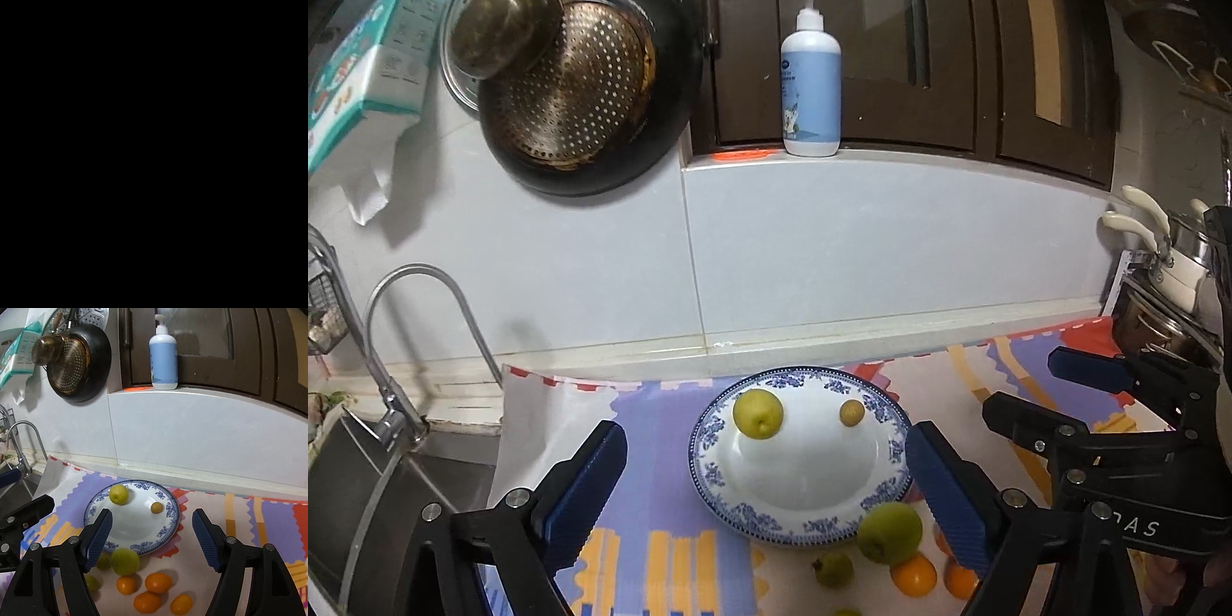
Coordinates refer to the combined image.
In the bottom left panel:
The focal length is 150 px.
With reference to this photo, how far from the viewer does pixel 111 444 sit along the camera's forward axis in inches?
15.51

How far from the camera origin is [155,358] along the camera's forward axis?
0.823ft

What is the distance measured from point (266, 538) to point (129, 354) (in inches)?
22.26

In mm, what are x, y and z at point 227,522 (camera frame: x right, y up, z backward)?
(171, -136, -284)

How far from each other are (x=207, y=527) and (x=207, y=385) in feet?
1.09

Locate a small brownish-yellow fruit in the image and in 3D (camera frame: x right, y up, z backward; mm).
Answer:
[156,507], at (6, -100, -312)

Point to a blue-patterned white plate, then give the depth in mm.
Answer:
(171, 521), 287 mm

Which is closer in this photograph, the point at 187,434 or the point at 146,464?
the point at 187,434

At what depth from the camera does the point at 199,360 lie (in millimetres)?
277

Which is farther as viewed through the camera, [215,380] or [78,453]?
[78,453]

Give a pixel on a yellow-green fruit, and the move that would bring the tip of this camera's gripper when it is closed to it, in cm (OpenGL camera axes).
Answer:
(118, 494), offset (-8.1, -3.1, -19.7)

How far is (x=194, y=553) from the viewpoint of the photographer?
231 millimetres

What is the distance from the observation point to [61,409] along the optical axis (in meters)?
0.38

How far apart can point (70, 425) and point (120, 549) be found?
390 millimetres

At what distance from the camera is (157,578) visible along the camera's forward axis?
0.17 meters

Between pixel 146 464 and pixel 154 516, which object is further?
pixel 146 464

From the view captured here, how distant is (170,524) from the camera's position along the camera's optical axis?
0.28 m

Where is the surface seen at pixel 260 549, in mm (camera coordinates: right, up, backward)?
(67, -53, -60)

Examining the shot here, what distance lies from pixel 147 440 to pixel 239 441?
21.8 centimetres

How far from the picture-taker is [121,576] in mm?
178
